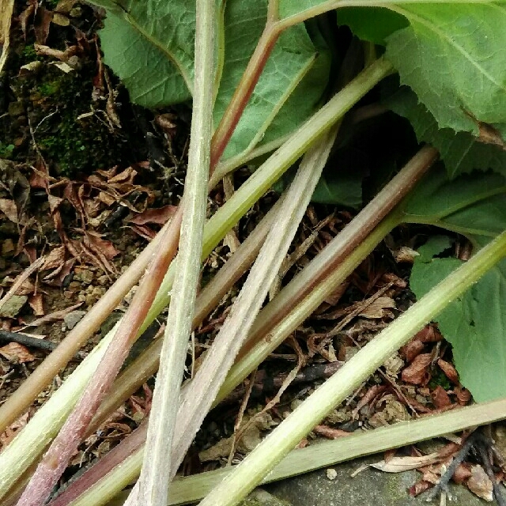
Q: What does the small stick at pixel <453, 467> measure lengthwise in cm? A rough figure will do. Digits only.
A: 5
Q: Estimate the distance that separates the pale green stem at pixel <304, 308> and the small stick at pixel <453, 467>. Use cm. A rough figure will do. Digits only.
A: 13
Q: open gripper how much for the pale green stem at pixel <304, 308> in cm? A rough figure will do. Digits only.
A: 1
